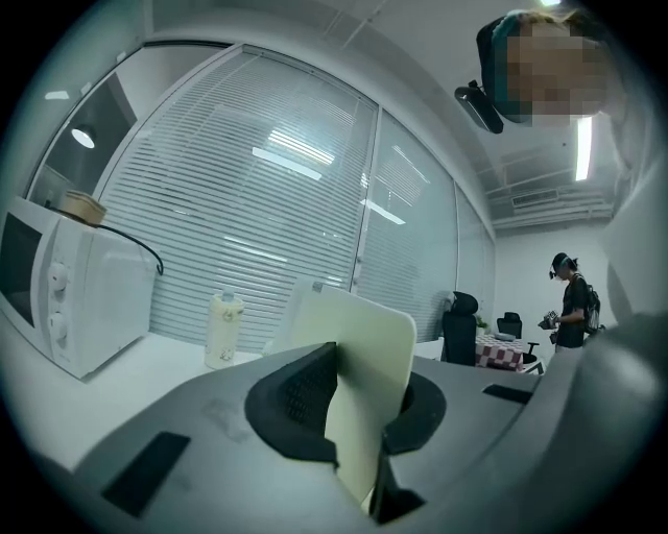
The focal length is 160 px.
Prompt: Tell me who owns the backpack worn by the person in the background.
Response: Can't tell from the photo.

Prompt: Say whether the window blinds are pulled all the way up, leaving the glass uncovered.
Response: No, they are lowered.

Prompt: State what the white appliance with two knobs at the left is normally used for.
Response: Heating food.

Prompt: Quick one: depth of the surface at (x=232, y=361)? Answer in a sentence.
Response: I'd say 32.3cm.

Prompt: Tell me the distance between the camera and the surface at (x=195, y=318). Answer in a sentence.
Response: It's 38.1cm away.

